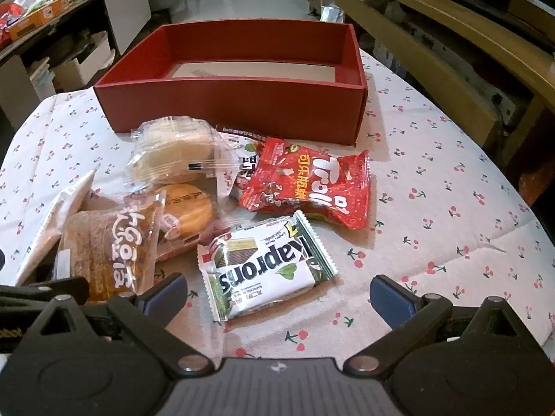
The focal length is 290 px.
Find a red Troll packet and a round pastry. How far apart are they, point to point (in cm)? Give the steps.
Red Troll packet: at (314, 184), depth ≈ 23.3 cm
Round pastry: at (186, 212), depth ≈ 20.1 cm
Gap in the image plane ≈ 9.7 cm
Depth gap = 23.3 - 20.1 = 3.2 cm
Distance = sqrt(gap in the image plane^2 + depth gap^2) = sqrt(9.7^2 + 3.2^2) = 10.2 cm
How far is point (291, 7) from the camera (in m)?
1.48
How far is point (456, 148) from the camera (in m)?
0.28
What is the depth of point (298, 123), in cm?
26.9
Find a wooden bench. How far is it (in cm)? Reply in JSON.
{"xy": [428, 2], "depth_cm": 31.5}
